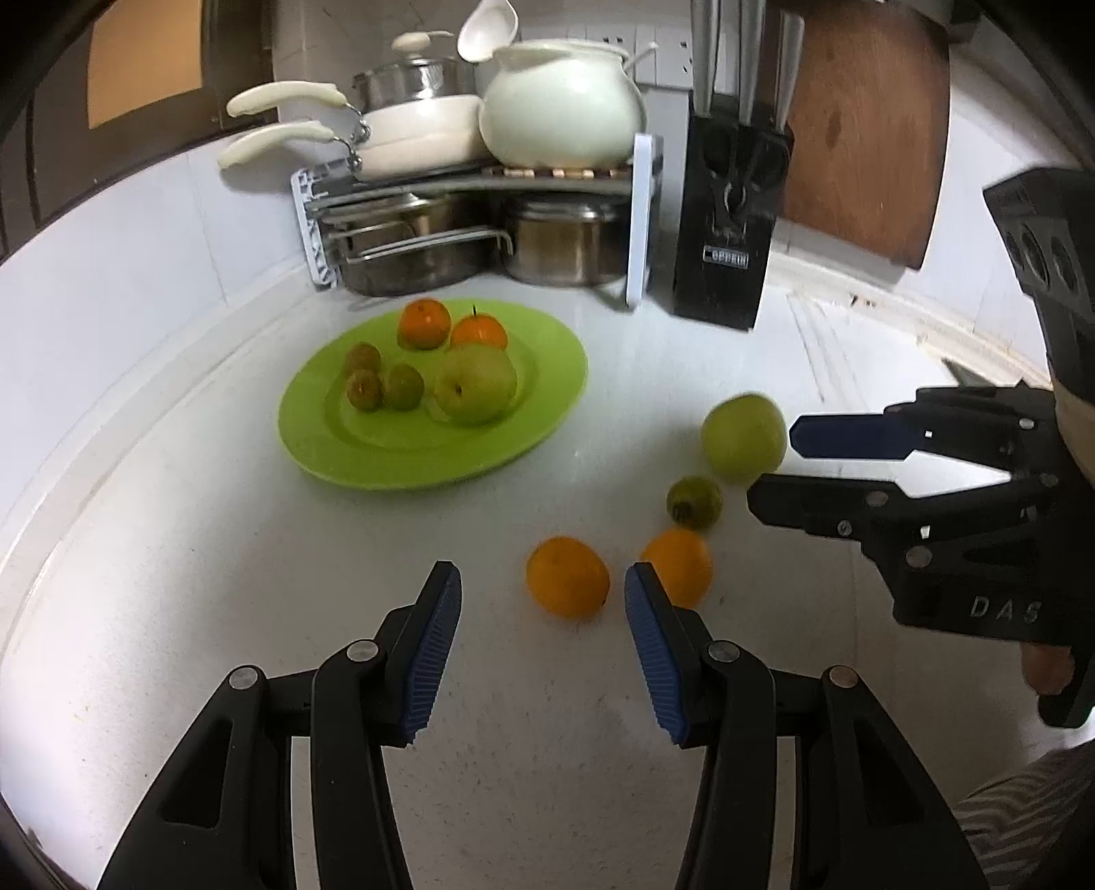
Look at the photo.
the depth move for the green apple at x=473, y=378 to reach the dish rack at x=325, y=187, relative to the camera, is farther
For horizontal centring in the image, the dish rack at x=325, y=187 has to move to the right.
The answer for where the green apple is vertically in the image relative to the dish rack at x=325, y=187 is down.
